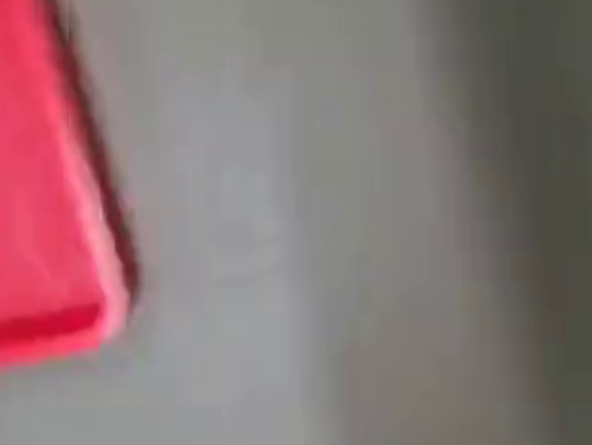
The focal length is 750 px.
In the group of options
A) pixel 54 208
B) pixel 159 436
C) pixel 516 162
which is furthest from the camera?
pixel 159 436

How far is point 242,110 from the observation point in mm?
468

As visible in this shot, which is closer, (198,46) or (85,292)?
(198,46)

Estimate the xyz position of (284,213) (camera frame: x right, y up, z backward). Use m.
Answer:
(-0.006, 0.005, -0.483)

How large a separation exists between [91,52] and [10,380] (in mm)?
233

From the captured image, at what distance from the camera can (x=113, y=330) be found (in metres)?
0.500

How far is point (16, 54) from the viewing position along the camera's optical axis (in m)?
0.467

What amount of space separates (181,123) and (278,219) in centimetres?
8.5

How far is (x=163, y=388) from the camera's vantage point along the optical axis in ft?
1.717

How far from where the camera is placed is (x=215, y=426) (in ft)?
1.731

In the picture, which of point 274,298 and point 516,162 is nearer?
point 516,162

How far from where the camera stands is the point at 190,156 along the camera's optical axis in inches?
18.87

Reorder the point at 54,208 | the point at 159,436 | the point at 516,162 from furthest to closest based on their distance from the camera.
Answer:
1. the point at 159,436
2. the point at 54,208
3. the point at 516,162

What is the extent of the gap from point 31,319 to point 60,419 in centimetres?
7.6

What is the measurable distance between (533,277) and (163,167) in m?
0.249

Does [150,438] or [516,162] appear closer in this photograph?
[516,162]

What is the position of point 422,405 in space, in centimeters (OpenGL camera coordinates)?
(8.8, -12.7, -50.8)

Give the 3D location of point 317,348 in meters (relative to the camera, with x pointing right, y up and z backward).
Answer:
(0.015, -0.085, -0.505)

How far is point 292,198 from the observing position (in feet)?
1.574

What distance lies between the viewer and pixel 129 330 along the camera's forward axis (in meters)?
0.515

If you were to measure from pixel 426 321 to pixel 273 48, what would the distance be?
0.202 metres

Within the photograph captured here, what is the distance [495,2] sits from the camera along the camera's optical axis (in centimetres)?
43.6

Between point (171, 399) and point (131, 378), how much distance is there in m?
0.031
